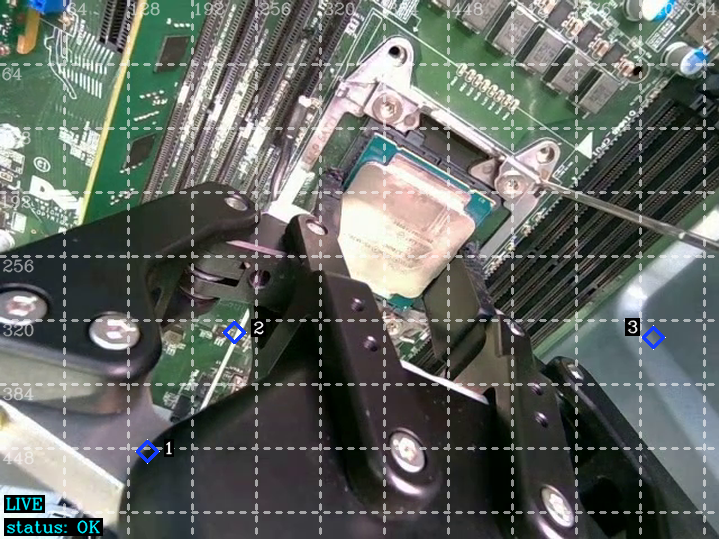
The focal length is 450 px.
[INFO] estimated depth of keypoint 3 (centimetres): 15.3
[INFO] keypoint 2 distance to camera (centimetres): 18.7
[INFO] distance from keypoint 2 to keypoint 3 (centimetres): 15.8
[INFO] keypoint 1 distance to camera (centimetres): 5.6
